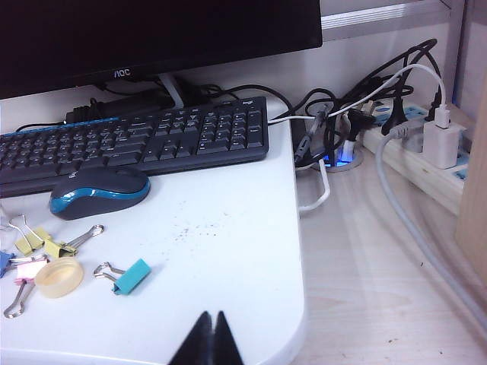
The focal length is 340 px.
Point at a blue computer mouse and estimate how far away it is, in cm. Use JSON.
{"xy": [97, 190], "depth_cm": 33.6}
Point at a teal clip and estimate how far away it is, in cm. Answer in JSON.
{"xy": [139, 270], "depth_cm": 25.4}
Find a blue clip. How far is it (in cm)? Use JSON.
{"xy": [5, 258], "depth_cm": 30.3}
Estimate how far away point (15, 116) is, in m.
0.642
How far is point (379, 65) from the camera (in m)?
0.550
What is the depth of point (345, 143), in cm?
47.3
